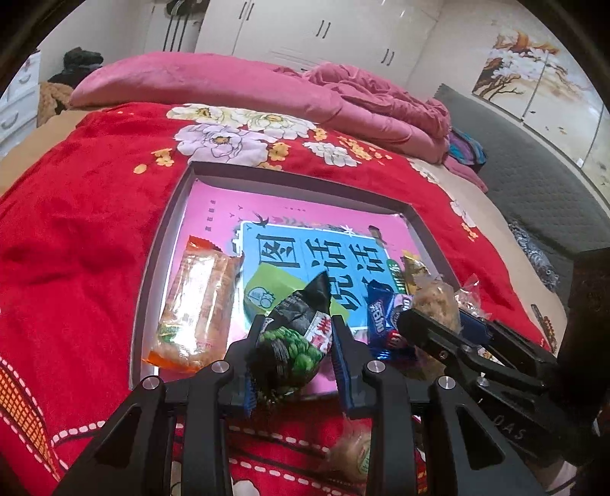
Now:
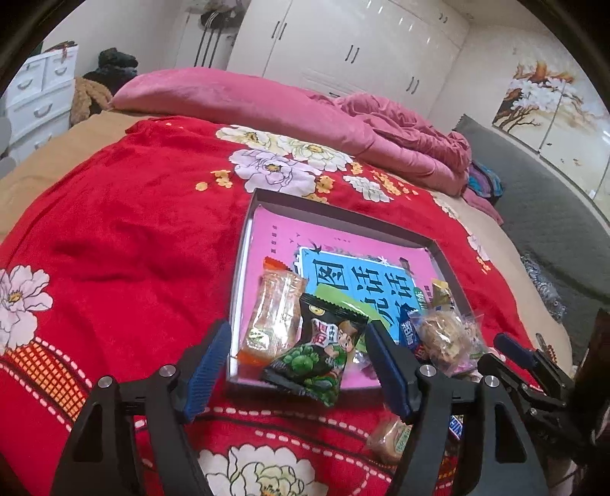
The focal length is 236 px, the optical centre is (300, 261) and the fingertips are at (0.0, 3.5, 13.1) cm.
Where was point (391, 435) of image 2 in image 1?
[354, 454]
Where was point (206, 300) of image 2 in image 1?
[128, 291]
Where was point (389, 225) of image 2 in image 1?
[353, 189]
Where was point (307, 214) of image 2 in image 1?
[253, 183]
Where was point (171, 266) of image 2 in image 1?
[98, 257]
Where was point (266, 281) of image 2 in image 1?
[183, 265]
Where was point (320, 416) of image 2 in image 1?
[262, 430]
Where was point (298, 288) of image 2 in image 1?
[223, 271]
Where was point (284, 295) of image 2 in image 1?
[203, 280]
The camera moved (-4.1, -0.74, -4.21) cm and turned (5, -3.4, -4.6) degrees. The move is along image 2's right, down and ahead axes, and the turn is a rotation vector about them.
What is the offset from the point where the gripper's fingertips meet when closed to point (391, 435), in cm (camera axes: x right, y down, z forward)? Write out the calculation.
Same point in image 1: (354, 454)
Lens distortion: large, but it mostly cancels out here
With the camera's turn undone = (354, 454) rotated by (-5, 3.4, 4.6) degrees = (356, 499)
Parallax in y = 499 - 435 = 64 px
Pixels from centre = 499 - 261 = 238 px
Depth = (focal length · move down - pixels from centre · move ahead) / parallax = (236 · (-0.74) - 238 · (-4.21)) / 64 = (-174.64 - (-1001.98)) / 64 = 827.34 / 64 = 12.9 cm
Right of the camera ≈ 6.7 cm
Down from the camera ≈ 12.8 cm
From the fingertips = (right, down, depth) - fingertips = (6.7, 12.8, 12.9) - (0.0, 3.5, 13.1) = (6.7, 9.3, -0.2) cm
Would the fingertips close on that exact spot? no
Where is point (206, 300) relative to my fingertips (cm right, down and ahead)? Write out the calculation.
Same point in image 1: (128, 291)
Lens distortion: too large to triangulate
Depth by eye ≈ 18.7 cm
Right of the camera ≈ -8.0 cm
Down from the camera ≈ 3.3 cm
From the fingertips = (right, down, depth) - fingertips = (-8.0, 3.3, 18.7) - (0.0, 3.5, 13.1) = (-8.0, -0.2, 5.6) cm
Would the fingertips close on that exact spot? no
